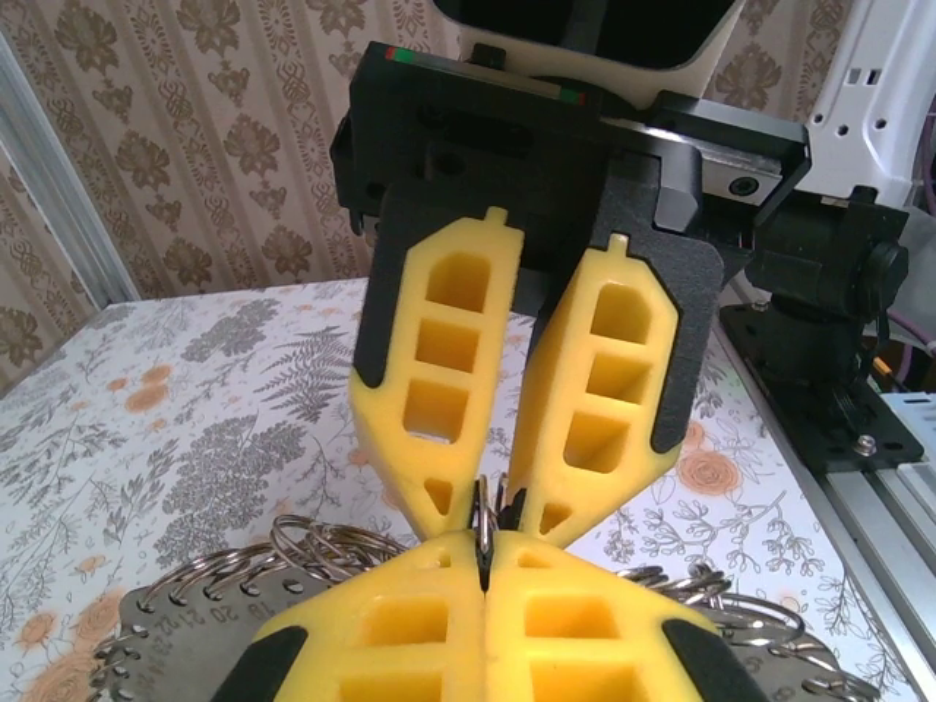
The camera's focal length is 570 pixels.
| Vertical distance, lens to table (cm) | 30 |
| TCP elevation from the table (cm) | 22 |
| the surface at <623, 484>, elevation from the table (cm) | 22 |
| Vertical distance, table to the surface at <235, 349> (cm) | 0 |
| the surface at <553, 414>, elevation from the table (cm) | 23 |
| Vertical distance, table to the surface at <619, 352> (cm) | 24 |
